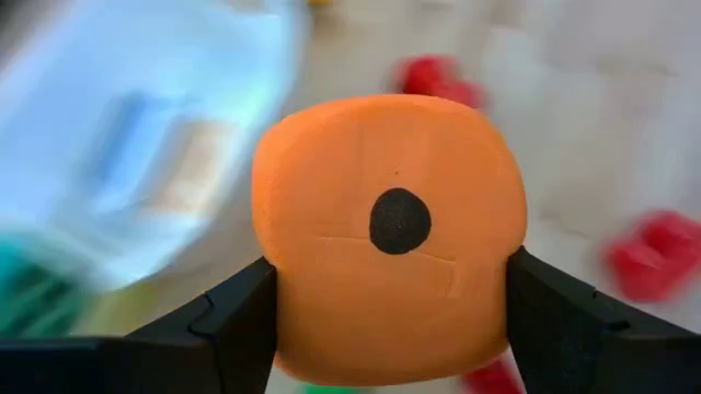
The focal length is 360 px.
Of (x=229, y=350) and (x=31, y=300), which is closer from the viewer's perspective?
(x=229, y=350)

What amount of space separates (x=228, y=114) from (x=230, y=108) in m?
0.019

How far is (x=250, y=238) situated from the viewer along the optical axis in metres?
0.269

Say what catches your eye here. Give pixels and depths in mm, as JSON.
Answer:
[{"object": "orange die", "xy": [389, 234], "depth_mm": 87}]

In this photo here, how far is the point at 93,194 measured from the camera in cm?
24.7

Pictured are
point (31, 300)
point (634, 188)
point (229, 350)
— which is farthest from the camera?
point (634, 188)

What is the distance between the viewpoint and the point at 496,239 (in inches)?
3.50

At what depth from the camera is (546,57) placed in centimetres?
29.1

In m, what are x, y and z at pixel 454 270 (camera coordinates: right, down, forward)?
(0.025, 0.017, 0.088)

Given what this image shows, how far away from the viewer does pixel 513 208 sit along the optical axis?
90mm

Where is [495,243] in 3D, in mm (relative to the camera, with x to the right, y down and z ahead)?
(36, 11, 89)

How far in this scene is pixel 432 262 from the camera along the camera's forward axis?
87 mm

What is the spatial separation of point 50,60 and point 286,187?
233 millimetres

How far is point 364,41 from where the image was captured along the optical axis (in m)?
0.302

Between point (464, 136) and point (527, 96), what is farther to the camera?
point (527, 96)

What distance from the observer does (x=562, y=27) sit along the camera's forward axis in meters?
0.296

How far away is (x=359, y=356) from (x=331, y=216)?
3.5cm

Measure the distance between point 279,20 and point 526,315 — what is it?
0.233m
